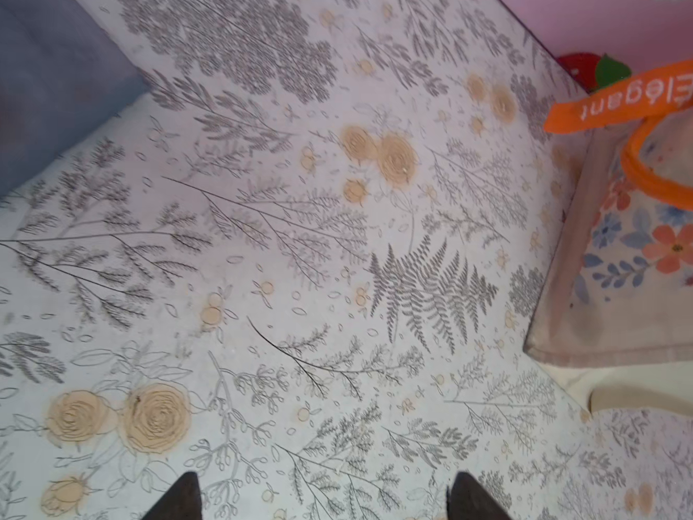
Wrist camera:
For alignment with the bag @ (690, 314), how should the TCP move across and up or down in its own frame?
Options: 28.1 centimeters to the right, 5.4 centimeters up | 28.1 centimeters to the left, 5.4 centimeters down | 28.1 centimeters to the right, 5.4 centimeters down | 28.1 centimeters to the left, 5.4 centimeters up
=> 28.1 centimeters to the right, 5.4 centimeters down
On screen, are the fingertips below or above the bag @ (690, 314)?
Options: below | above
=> below
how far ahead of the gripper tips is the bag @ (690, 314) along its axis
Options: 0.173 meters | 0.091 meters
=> 0.173 meters
